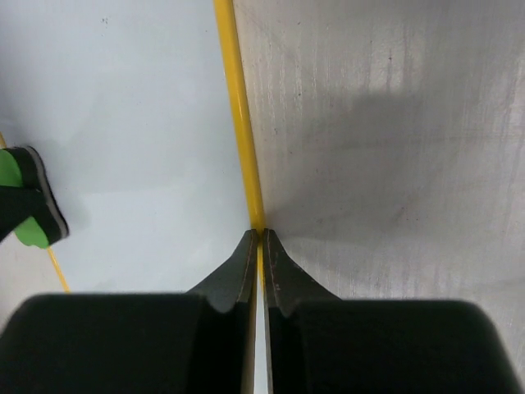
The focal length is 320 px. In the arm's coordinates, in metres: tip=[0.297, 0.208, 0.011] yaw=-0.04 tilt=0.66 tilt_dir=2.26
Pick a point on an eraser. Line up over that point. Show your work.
Eraser: pixel (33, 234)
Spot straight below the gripper: (266, 233)
Gap right in the picture ~ -0.171 m
Gap up in the picture ~ -0.033 m
Picture right, in the arm's axes = (cos(yaw), sin(yaw)) = (cos(-0.04), sin(-0.04)) = (0.999, -0.040)
Picture up, in the arm's axes = (-sin(yaw), cos(yaw)) = (0.040, 0.999)
Move = gap right * picture right + gap up * picture up = -0.171 * (0.999, -0.040) + (-0.033) * (0.040, 0.999) = (-0.172, -0.026) m
Target = tip + move = (0.297, 0.208) + (-0.172, -0.026) = (0.125, 0.182) m
Distance to move = sqrt((-0.172)**2 + (-0.026)**2) = 0.174 m
Lined up to begin with (within 0.02 m)? 0.174 >= 0.02, so no
